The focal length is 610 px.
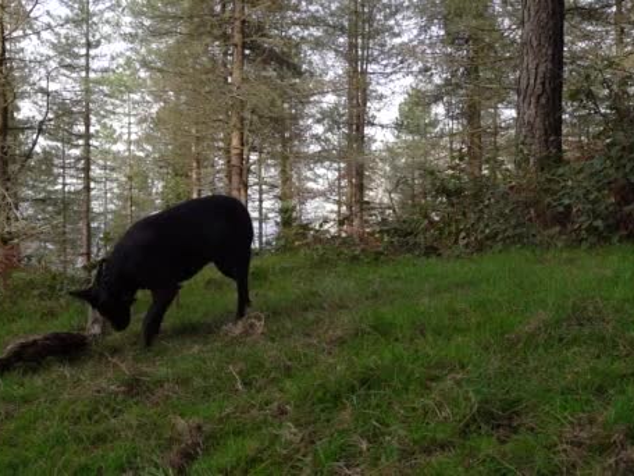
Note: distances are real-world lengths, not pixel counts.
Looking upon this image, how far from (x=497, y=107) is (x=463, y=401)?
1790 centimetres

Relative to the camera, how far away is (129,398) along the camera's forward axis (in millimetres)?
4084

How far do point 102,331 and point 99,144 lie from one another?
2520 cm

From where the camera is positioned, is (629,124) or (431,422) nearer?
(431,422)

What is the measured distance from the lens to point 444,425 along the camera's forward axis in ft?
10.1

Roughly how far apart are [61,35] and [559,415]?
20118 mm

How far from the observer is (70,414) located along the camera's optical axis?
157 inches

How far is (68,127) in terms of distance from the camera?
21.1 metres

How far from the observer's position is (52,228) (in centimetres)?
1223

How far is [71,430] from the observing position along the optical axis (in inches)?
147

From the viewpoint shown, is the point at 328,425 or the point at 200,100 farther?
the point at 200,100

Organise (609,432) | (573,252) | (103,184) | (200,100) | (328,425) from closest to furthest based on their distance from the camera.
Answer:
1. (609,432)
2. (328,425)
3. (573,252)
4. (200,100)
5. (103,184)

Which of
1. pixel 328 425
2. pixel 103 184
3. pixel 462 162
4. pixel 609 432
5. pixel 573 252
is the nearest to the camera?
pixel 609 432

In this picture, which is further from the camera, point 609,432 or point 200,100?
point 200,100

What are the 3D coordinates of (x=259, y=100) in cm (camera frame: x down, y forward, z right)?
(-371, 1657, -157)

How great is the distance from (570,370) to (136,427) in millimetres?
2493

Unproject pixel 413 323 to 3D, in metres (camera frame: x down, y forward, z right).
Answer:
(0.65, 4.69, 0.73)

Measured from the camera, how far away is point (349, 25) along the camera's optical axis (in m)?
22.8

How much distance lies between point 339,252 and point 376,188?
14.3m

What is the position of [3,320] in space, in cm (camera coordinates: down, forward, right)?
(103, 752, -392)

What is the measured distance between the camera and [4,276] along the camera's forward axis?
28.0 feet

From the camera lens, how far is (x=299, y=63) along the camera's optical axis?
19.5 meters

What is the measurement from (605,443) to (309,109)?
17.5 meters
